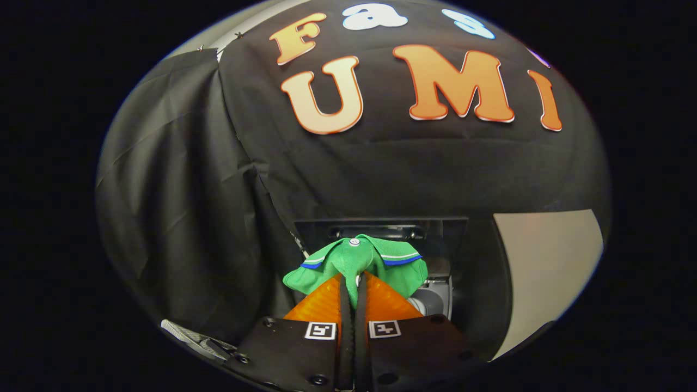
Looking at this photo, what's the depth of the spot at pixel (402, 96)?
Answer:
Approximately 42.3 centimetres.
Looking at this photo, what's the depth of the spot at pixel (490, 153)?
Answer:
Approximately 43.2 centimetres.
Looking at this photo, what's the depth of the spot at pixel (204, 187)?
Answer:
Approximately 44.6 centimetres.
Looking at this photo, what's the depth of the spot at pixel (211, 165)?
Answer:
Approximately 46.4 centimetres.
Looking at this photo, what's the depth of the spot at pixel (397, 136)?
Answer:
Approximately 52.0 centimetres.
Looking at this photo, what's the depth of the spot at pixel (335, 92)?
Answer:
Approximately 46.8 centimetres.
